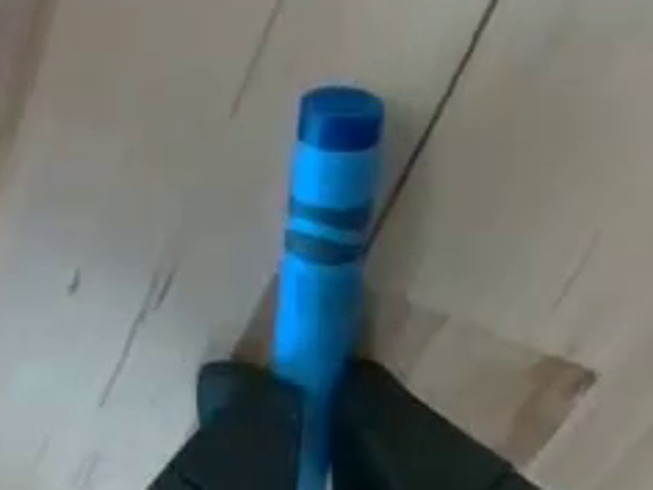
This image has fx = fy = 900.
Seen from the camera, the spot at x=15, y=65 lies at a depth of 7.3 centimetres.
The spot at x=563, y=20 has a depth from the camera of 7.9 centimetres.
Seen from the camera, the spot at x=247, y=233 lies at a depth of 8.5 centimetres.
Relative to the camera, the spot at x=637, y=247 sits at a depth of 9.2 centimetres.
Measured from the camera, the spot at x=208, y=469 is 7.3 centimetres away.
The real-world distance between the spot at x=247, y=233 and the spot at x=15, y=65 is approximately 2.6 centimetres.
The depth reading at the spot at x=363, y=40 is 7.7 centimetres.
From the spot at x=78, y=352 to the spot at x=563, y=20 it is 5.5 centimetres.
